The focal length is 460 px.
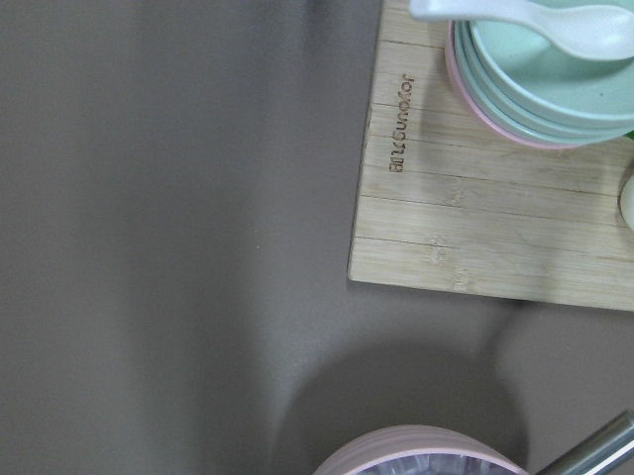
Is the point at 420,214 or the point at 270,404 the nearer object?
the point at 420,214

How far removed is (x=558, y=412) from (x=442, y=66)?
0.286m

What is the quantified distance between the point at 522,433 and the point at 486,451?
0.353ft

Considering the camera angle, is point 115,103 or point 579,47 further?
point 115,103

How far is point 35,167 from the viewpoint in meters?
0.342

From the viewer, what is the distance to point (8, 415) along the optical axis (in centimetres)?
35.5

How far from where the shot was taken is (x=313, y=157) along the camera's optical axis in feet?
1.139

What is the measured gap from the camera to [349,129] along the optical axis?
0.346 m

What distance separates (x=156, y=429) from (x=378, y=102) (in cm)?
30.4

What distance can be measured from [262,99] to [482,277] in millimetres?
213

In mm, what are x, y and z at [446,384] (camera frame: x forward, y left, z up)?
(363, -101, -118)

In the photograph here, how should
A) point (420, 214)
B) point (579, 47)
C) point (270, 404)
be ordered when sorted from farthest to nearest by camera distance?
point (270, 404), point (420, 214), point (579, 47)

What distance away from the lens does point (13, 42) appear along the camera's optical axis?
0.336 m

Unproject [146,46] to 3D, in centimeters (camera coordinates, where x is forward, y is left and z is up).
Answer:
(33.8, 12.7, 14.1)

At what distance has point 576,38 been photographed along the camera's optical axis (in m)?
0.259

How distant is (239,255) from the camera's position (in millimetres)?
351

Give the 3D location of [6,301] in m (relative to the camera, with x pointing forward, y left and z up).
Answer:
(0.349, 0.238, -0.050)

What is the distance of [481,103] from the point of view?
26.4 cm

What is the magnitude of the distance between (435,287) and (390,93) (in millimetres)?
147

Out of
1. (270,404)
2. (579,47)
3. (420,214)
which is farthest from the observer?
(270,404)

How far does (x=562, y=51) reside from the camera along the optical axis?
267 mm

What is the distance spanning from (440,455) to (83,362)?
0.270 m
